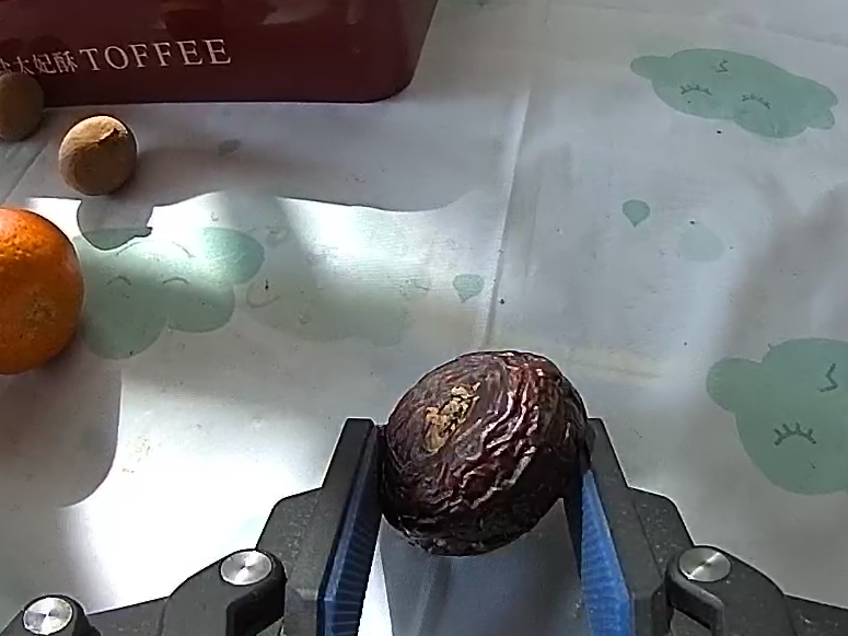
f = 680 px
The dark wrinkled passion fruit at [485, 440] — how wide is it in reality?
Approximately 3.7 cm
